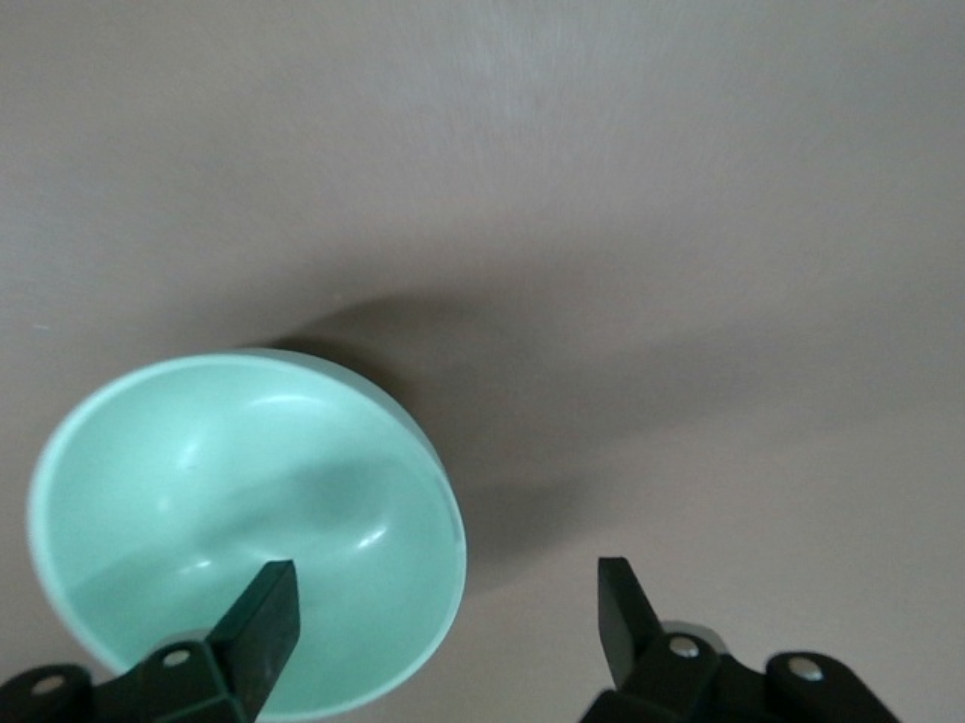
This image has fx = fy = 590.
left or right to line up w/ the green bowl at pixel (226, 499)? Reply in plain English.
To bring the tool in line with the green bowl at pixel (226, 499), nudge it left.

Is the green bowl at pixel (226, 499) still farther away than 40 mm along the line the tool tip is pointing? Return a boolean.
true

